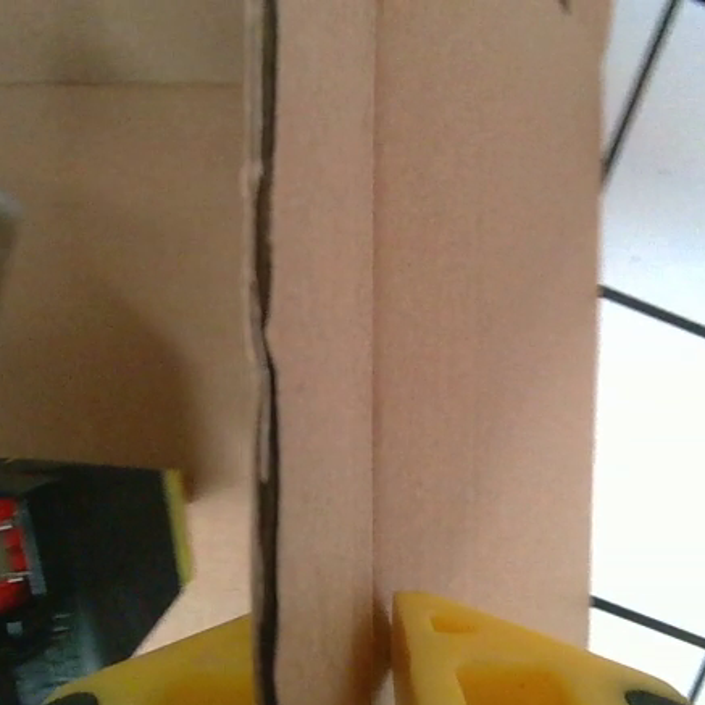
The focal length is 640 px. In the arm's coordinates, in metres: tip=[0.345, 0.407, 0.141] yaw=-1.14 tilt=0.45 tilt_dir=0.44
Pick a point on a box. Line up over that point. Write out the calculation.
Box: at (221, 165)
Where the gripper would land: (357, 489)
Offset right in the image ≈ -0.043 m
Offset up in the image ≈ 0.108 m
Image right, in the arm's axes = (cos(yaw), sin(yaw)) = (cos(-1.14), sin(-1.14)) = (0.418, -0.909)
Image up, in the arm's axes = (-sin(yaw), cos(yaw)) = (0.909, 0.418)
Move = offset right * image right + offset up * image up = -0.043 * (0.418, -0.909) + 0.108 * (0.909, 0.418) = (0.080, 0.084) m
Target = tip + move = (0.345, 0.407) + (0.080, 0.084) = (0.425, 0.491) m
Length of the move = sqrt(0.080^2 + 0.084^2) = 0.116 m
Lined up already (within 0.02 m)? 0.116 >= 0.02, so no
